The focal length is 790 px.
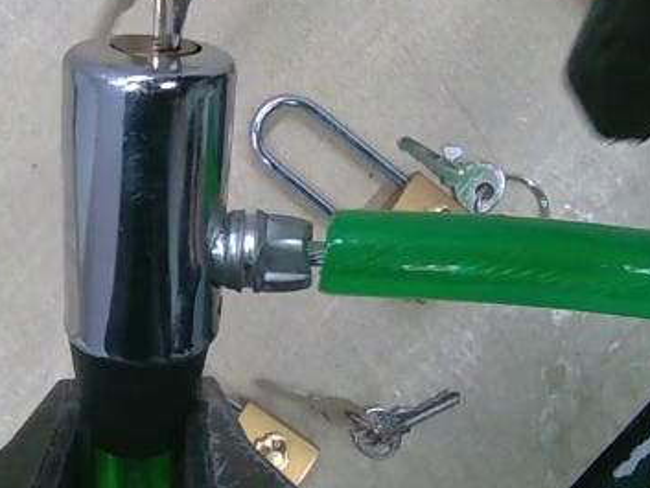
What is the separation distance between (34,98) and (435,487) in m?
0.17

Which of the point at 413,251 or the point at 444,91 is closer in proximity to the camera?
the point at 413,251

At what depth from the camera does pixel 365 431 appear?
24.2 cm

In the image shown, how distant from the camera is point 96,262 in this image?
9.6 cm

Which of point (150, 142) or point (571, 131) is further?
point (571, 131)

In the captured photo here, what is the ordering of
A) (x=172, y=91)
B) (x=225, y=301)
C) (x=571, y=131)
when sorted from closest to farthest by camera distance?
(x=172, y=91) < (x=225, y=301) < (x=571, y=131)

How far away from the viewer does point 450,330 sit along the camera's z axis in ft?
0.82

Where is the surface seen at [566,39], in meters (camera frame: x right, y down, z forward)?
(0.072, -0.063, 0.261)

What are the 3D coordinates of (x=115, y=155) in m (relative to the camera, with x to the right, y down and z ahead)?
(-0.024, -0.010, 0.089)

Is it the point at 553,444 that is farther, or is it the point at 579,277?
the point at 553,444

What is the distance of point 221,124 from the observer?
95 millimetres

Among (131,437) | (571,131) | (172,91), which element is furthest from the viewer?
(571,131)

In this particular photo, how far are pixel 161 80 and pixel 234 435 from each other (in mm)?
52

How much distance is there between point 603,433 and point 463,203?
0.272 ft

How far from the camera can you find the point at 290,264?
0.10 m

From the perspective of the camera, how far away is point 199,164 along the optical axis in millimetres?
93

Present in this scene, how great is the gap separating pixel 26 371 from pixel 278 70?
118 millimetres

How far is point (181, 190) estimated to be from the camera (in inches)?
3.64

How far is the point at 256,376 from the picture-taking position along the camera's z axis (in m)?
0.24

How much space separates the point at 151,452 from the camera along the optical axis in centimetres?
11.2

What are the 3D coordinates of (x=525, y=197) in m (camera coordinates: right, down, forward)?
(0.060, -0.014, 0.256)

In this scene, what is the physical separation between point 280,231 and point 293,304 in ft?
0.46

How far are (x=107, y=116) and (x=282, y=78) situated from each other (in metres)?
0.16
